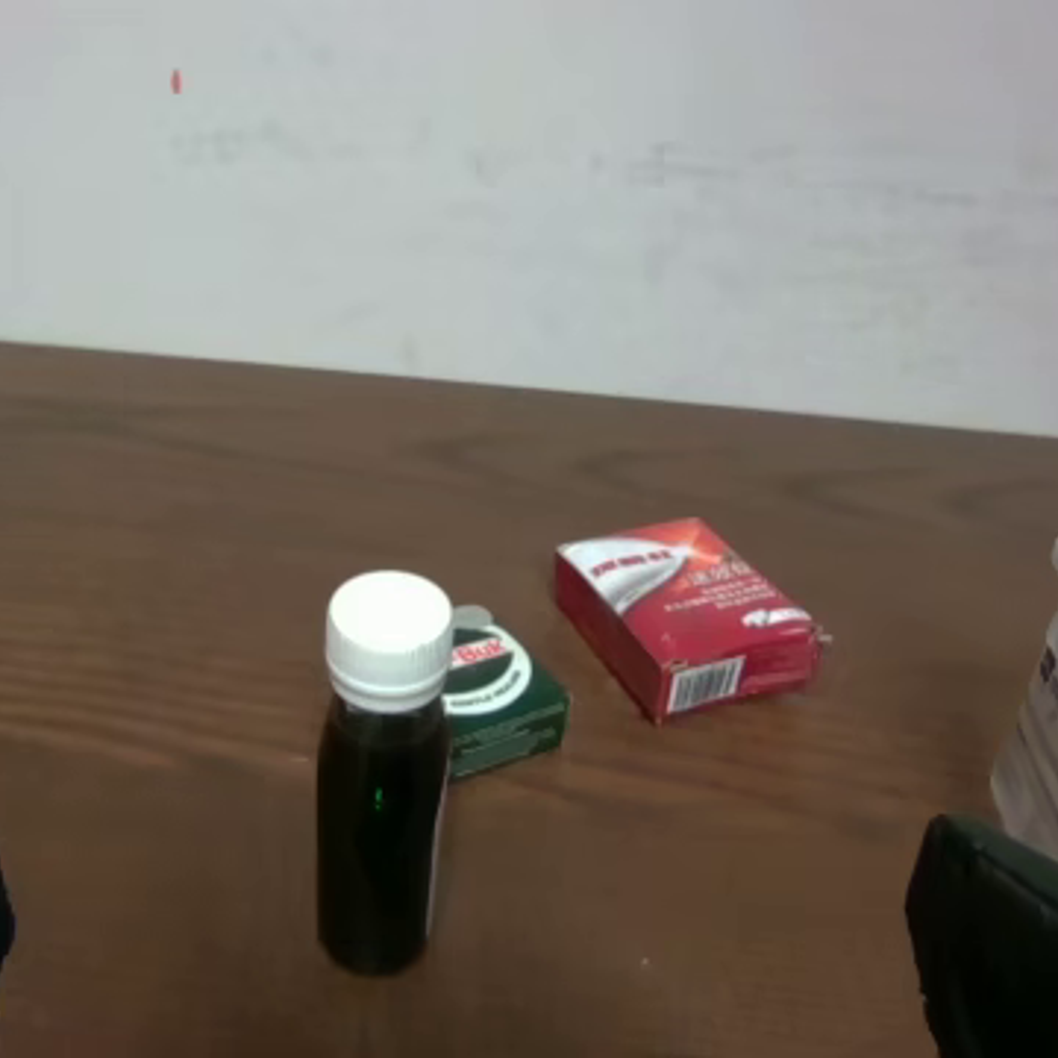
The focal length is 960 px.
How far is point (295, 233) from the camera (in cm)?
57.1
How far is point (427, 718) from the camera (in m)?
0.222
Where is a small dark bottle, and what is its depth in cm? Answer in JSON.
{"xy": [386, 621], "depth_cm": 21.4}
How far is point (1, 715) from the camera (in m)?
0.339
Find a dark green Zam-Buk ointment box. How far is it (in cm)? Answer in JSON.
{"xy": [504, 695], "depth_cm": 32.4}
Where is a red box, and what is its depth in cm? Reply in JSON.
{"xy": [706, 642], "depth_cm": 34.9}
